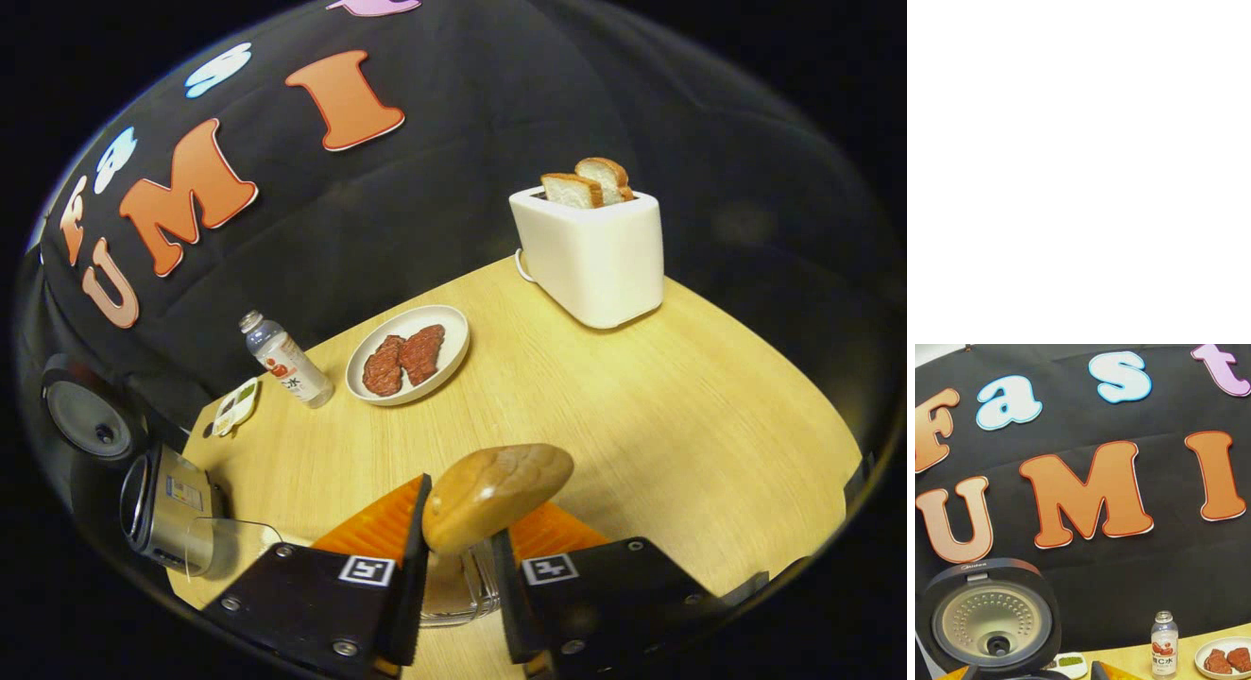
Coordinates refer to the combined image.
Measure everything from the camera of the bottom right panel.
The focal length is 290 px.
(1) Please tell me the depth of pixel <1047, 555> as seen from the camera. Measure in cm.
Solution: 85.9 cm
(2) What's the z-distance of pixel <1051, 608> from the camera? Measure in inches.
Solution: 17.1 in
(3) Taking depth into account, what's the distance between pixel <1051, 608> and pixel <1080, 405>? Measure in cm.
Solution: 70.1 cm
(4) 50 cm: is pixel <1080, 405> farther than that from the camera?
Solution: yes
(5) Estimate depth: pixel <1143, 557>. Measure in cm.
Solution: 83.0 cm
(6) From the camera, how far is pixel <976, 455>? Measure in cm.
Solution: 88.5 cm
